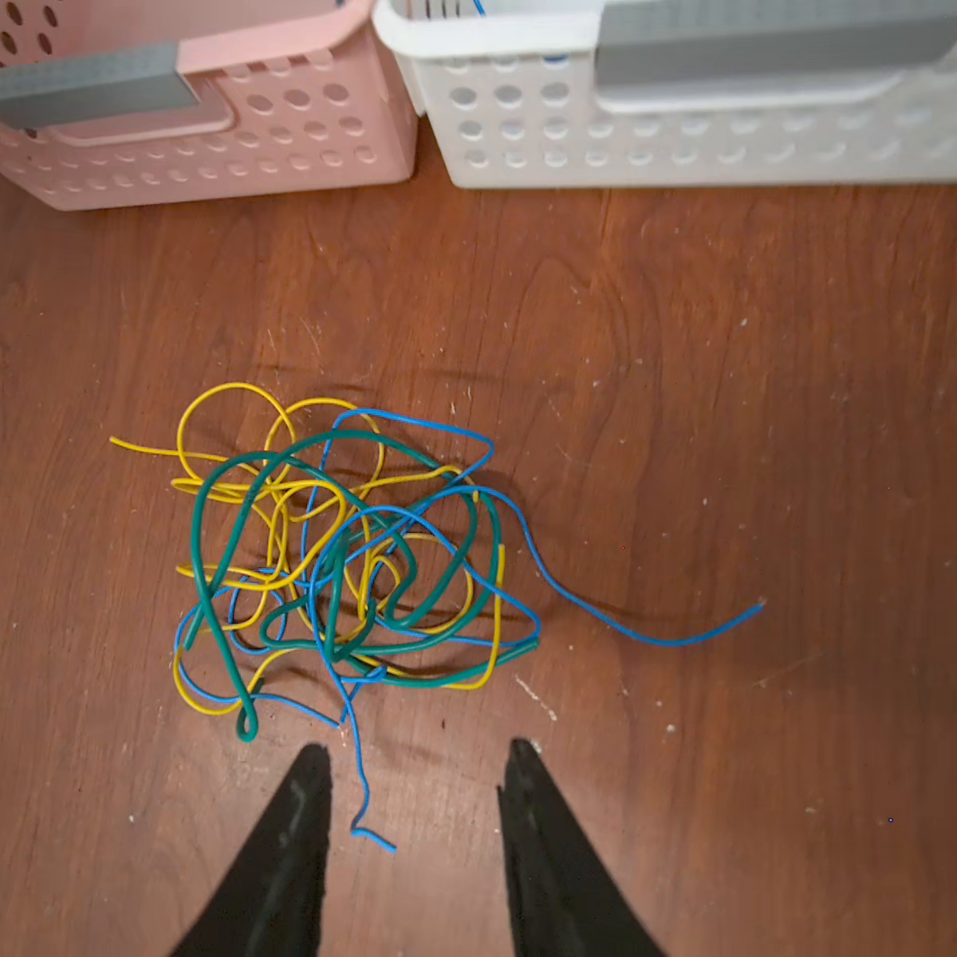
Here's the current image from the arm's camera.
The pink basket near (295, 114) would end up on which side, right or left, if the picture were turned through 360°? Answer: Left
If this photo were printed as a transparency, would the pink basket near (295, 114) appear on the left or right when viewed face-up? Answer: Left
